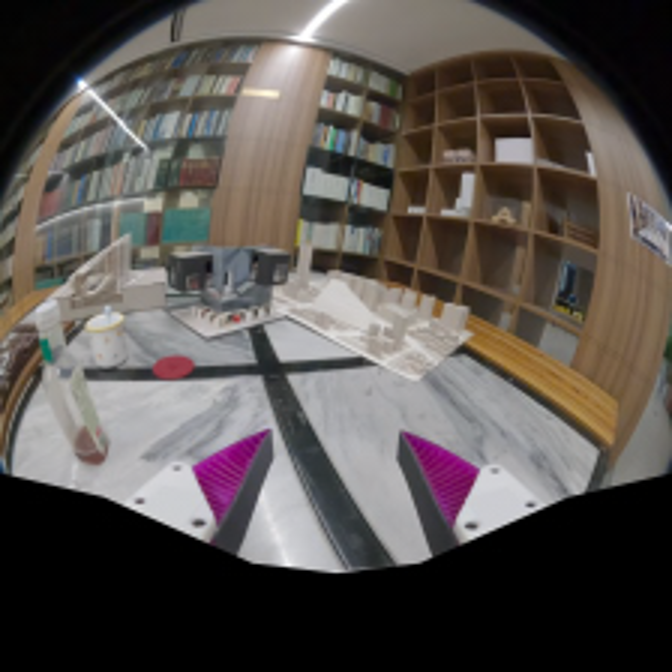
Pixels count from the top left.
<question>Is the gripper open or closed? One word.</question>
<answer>Open</answer>
<question>The small red disc at (172,367) to the white marble table at (361,421), how far, in inches? No need to be exact. Number only.</question>
<answer>14</answer>
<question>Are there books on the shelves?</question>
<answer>Yes, there are many books on the shelves.</answer>
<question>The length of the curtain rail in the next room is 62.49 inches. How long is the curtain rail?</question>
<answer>62.49 inches</answer>
<question>If I'm looking through this camera, how far away is the small red disc at (172,367), in inches? No need to be exact. Number only.</question>
<answer>17</answer>
<question>Compare the depth of the spot at (187,223) and the white marble table at (361,421); which is closer to the camera?</question>
<answer>white marble table at (361,421)</answer>
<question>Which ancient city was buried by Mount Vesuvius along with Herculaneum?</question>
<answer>Pompeii was buried by the eruption in AD 79.</answer>
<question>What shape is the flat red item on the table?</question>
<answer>It is round.</answer>
